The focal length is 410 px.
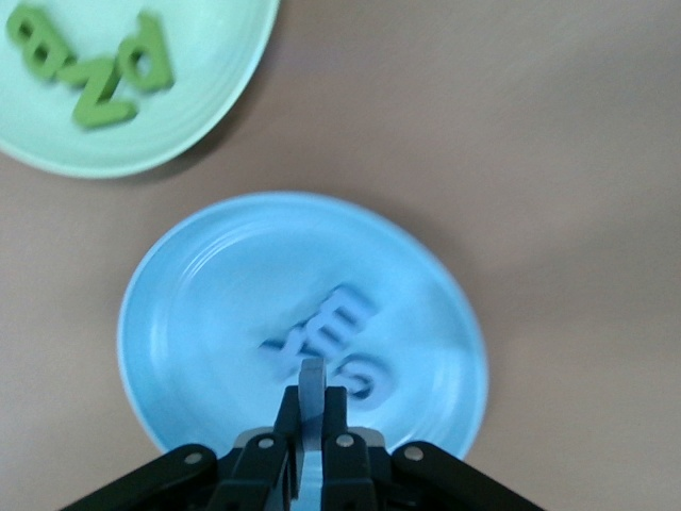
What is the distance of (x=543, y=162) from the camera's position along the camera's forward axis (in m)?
0.20

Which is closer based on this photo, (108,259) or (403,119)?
(403,119)

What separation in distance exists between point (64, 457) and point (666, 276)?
405 mm

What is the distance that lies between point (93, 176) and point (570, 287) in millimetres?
251

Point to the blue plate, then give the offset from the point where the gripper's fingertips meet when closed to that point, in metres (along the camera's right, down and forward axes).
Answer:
(203, 309), offset (-0.069, -0.030, 0.071)

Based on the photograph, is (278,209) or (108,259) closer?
(278,209)

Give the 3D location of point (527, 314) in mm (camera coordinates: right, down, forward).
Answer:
(98, 30, 217)

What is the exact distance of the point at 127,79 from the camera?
0.696 feet

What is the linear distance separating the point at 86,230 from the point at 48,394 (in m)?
0.13

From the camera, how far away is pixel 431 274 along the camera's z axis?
21.3 cm

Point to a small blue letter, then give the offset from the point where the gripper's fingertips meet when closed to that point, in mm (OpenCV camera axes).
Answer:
(311,384), offset (0, -17, -27)

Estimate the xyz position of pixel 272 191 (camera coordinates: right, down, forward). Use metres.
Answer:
(-0.038, -0.036, 0.222)

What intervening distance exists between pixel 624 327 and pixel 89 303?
31.1 centimetres

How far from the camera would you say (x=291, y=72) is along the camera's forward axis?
0.668 feet

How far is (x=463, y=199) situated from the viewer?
20.8 centimetres

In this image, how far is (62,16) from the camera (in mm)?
212

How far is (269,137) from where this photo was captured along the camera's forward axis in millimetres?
214

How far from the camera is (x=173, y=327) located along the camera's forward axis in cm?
23.5

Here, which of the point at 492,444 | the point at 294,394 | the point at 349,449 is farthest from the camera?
the point at 492,444
